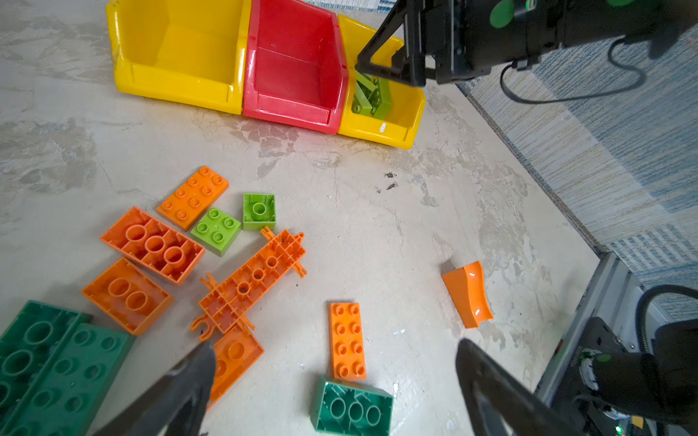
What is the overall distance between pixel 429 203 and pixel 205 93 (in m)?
0.33

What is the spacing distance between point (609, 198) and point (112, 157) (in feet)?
2.64

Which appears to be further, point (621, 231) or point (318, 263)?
point (621, 231)

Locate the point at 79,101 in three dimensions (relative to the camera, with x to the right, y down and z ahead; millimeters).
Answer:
(-269, -107, 256)

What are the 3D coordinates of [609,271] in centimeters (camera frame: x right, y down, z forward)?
(52.7, 11.0, 46.8)

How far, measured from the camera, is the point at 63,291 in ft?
0.62

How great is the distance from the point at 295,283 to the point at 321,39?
0.35 meters

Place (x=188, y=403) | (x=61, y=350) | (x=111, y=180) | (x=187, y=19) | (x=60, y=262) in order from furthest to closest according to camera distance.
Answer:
(x=187, y=19) → (x=111, y=180) → (x=60, y=262) → (x=61, y=350) → (x=188, y=403)

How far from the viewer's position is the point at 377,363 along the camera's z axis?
245 millimetres

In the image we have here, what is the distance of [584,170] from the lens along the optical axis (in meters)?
0.50

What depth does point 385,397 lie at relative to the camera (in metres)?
0.21

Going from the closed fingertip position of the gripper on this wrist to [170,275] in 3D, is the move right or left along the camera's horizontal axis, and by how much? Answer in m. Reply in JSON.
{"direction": "left", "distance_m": 0.123}

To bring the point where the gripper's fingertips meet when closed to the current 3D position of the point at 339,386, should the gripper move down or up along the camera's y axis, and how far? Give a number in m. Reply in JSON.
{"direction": "down", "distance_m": 0.084}

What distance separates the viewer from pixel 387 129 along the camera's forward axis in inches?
13.81

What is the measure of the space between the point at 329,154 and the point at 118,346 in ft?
0.92

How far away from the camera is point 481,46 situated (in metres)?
0.19

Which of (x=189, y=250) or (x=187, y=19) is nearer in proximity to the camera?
(x=189, y=250)

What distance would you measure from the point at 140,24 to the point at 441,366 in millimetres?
478

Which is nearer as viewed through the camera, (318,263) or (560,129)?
(318,263)

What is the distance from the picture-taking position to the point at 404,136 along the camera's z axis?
0.36 metres

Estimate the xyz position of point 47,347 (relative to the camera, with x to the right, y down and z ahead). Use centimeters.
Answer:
(-19.1, 8.6, 16.2)

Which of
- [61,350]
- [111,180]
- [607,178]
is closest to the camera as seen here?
[61,350]

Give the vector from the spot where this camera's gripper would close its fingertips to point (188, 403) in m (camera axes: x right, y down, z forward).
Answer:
(-0.046, 0.007, -0.016)

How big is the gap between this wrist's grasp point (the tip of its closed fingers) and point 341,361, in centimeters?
15.3

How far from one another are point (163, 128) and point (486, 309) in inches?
16.88

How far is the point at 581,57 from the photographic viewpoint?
0.46 m

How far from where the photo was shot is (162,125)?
27.7cm
